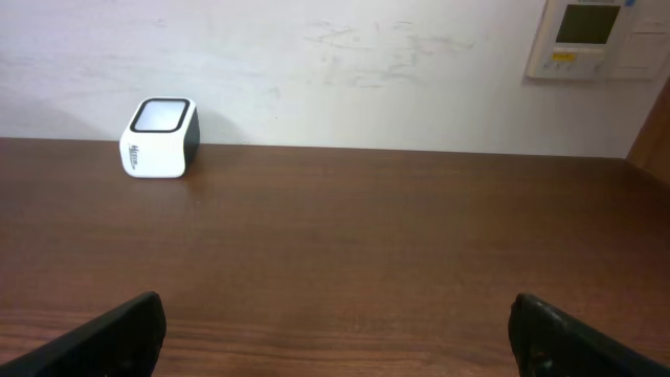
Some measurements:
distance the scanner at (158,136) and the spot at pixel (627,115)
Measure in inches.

About 31.6 in.

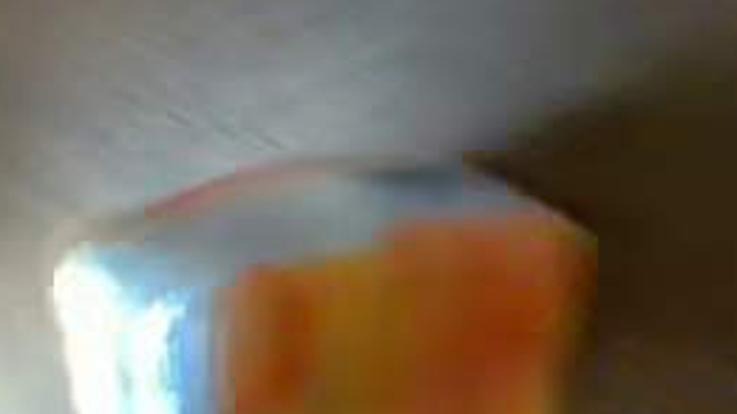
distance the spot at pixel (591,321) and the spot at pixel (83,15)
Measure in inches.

About 4.6 in.

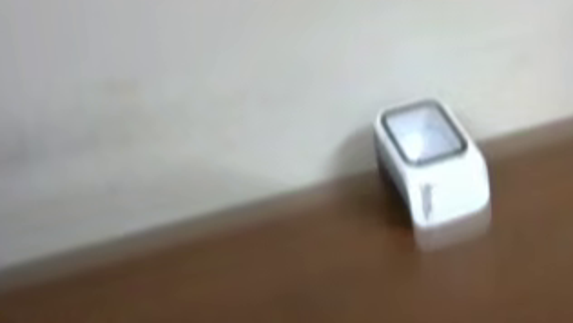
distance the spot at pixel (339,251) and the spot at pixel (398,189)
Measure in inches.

About 3.7 in.

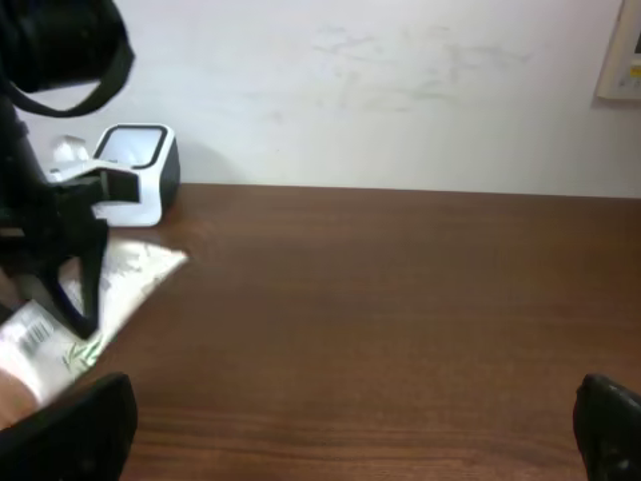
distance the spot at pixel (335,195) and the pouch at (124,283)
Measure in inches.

About 12.4 in.

